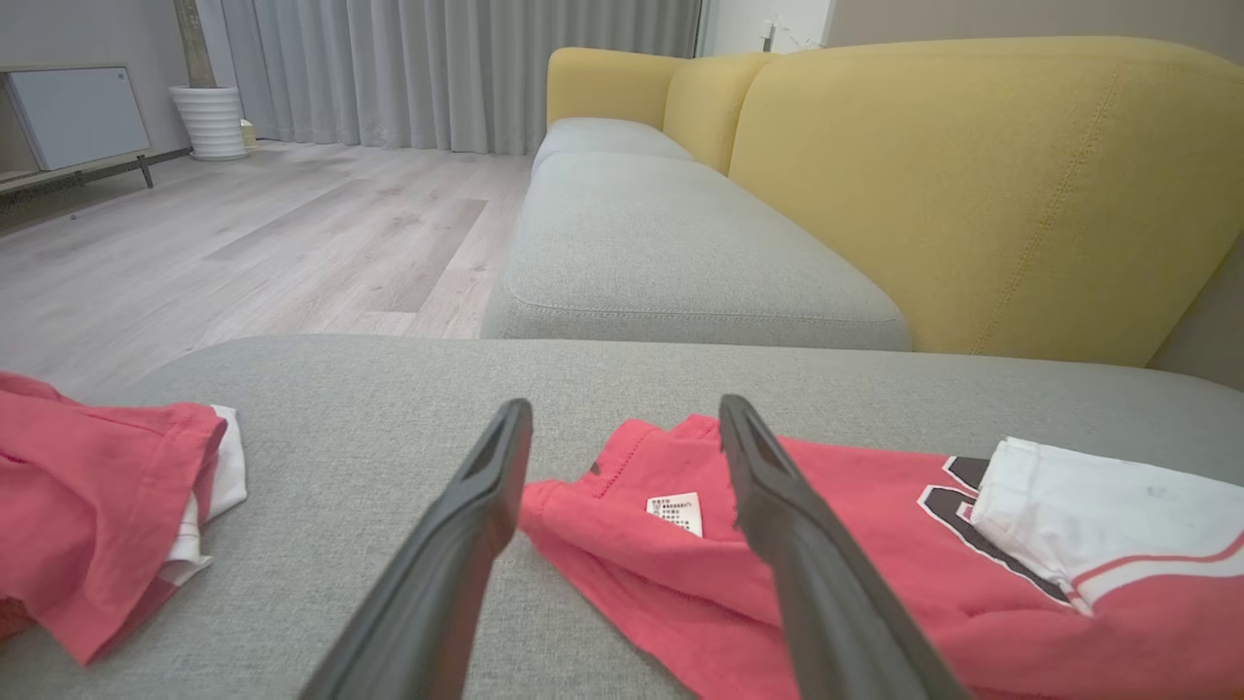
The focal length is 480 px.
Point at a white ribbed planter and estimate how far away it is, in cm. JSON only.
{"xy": [209, 105], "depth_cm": 248.6}
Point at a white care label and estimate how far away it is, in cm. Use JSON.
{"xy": [684, 508], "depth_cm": 22.2}
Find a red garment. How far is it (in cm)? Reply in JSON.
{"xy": [101, 465], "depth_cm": 18.0}
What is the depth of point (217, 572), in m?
0.196
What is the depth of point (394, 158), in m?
3.010
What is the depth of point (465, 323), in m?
1.210
